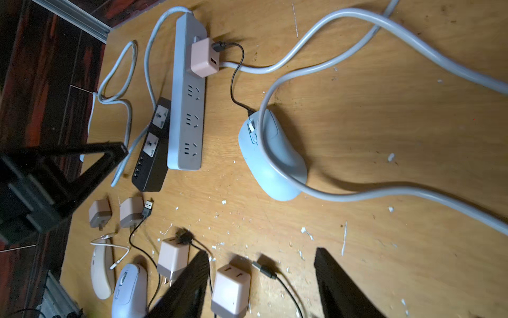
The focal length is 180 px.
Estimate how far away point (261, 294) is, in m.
0.215
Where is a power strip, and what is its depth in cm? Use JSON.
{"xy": [187, 96], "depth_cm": 27.2}
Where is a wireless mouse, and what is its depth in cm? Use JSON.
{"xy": [129, 296], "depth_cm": 29.6}
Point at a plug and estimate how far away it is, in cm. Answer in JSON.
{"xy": [203, 54], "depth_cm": 25.1}
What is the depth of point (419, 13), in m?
0.173
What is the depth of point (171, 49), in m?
0.377
